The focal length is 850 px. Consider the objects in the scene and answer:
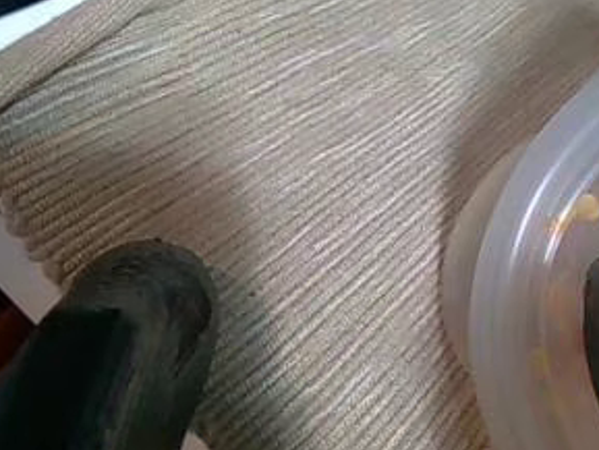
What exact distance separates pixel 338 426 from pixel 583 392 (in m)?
0.03

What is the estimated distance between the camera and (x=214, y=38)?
0.447ft

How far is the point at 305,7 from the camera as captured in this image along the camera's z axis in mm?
151

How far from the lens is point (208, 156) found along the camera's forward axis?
0.415 feet

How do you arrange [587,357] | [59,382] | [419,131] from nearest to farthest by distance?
[59,382] → [587,357] → [419,131]

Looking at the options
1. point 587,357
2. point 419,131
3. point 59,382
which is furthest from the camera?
point 419,131

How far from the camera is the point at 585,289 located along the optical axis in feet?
0.34

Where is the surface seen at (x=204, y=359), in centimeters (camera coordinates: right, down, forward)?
(-1.1, 1.6, 10.4)

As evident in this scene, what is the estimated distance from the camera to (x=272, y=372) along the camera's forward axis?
11.5cm

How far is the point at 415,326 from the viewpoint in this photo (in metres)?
0.13

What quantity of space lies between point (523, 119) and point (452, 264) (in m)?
0.05

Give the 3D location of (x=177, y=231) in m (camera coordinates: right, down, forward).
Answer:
(-0.017, 0.001, 0.118)

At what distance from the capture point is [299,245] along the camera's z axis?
12.8cm

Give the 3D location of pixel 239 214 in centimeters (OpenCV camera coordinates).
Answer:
(-0.9, -0.1, 12.5)

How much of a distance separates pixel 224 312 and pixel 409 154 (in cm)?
5.2

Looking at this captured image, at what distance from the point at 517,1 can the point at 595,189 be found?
8.1 centimetres

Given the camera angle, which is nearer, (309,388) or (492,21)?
(309,388)

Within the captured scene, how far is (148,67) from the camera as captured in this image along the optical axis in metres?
0.13

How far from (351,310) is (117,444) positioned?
6.1 centimetres

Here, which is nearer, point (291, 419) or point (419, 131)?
point (291, 419)

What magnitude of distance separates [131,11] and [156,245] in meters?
0.04

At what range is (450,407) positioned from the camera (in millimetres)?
123
